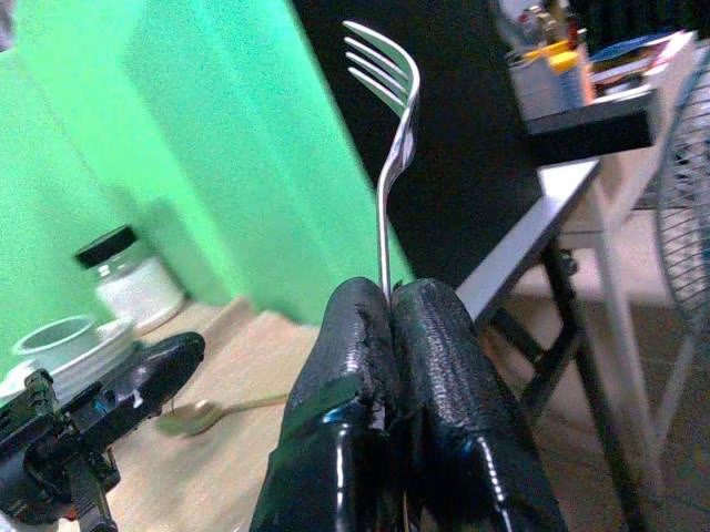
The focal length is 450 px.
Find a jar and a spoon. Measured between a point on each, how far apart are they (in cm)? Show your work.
Jar: pixel (137, 288), depth ~ 64.6 cm
Spoon: pixel (193, 418), depth ~ 44.0 cm
Offset in the image plane ~ 19.6 cm
Depth offset = 64.6 - 44.0 = 20.6 cm
Straight-line distance = sqrt(offset in the image plane**2 + depth offset**2) = sqrt(19.6**2 + 20.6**2) = 28.4 cm
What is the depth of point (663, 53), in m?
0.798
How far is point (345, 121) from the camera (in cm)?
31.3
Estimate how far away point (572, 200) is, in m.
0.534
